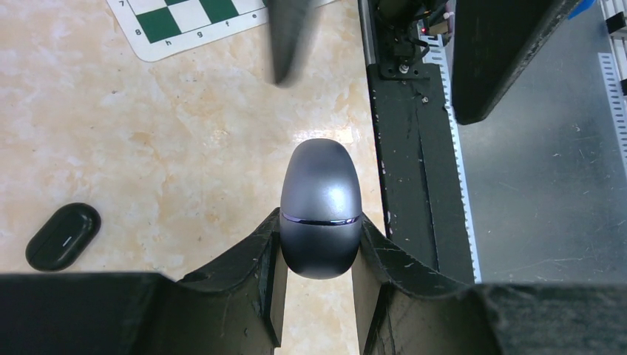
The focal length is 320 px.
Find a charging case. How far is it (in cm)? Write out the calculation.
Position in the image: (319, 200)
Edge pixels: (280, 207), (362, 210)
Size in the image = √((362 - 280)² + (210 - 207)²) = 82 px
Physical size ≈ 2.6 cm
Depth = focal length × physical size / size in the image = 320 × 2.6 / 82 = 10.1 cm
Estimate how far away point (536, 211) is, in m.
0.479
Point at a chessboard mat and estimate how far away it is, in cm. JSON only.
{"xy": [185, 22], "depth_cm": 37.4}
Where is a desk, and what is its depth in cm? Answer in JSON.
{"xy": [112, 148], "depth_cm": 33.1}
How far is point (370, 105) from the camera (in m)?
0.435
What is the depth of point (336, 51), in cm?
43.0
